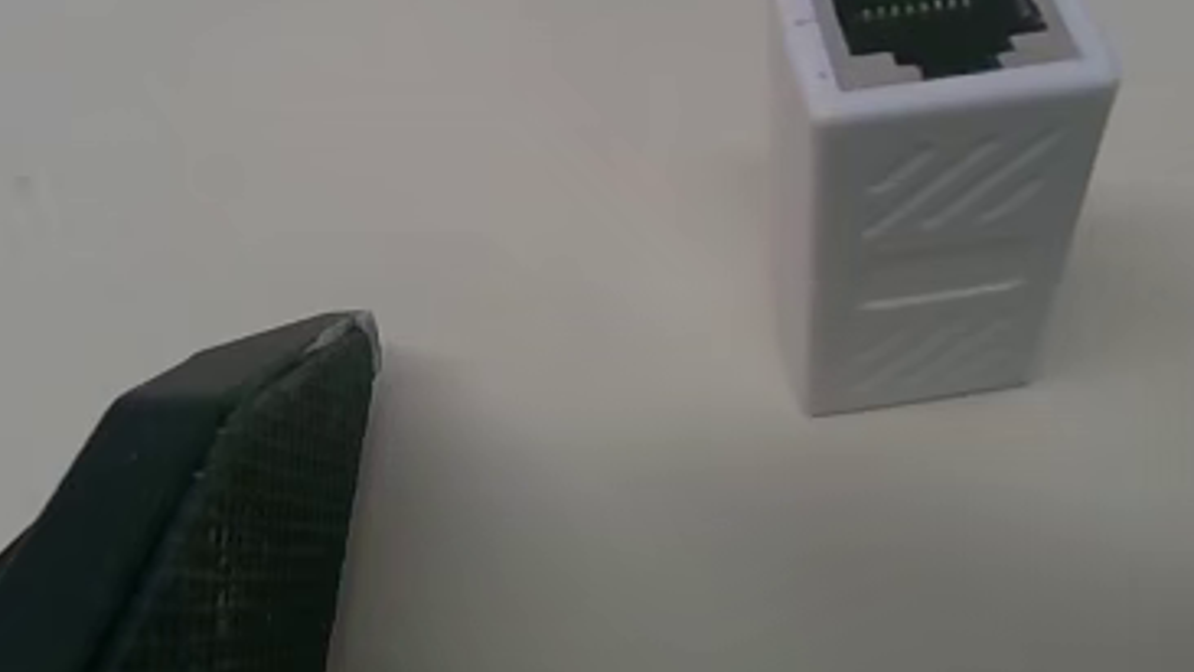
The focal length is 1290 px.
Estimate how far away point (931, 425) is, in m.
0.101
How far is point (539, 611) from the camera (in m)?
0.092
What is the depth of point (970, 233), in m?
0.088
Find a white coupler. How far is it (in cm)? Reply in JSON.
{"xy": [941, 213], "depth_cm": 8.6}
